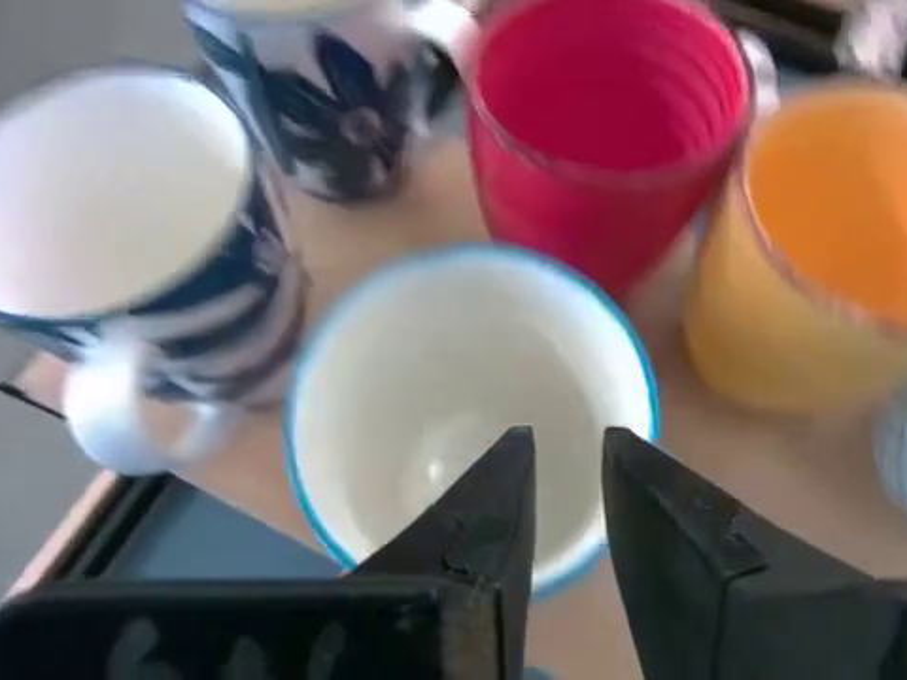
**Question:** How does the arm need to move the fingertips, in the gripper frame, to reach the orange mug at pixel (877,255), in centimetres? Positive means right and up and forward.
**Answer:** [+12.2, +1.1, +12.4]

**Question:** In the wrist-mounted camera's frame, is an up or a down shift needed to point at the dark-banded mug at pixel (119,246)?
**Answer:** up

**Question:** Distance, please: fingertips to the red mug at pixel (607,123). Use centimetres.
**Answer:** 16.8

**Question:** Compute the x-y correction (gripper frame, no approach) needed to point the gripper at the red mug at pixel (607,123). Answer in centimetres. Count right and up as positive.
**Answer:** [+2.6, +5.6]

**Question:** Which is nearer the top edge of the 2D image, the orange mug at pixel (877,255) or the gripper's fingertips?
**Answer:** The orange mug at pixel (877,255)

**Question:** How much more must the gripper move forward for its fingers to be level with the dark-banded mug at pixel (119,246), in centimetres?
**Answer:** 5.9

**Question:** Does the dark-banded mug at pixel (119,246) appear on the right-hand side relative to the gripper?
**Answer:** Nope

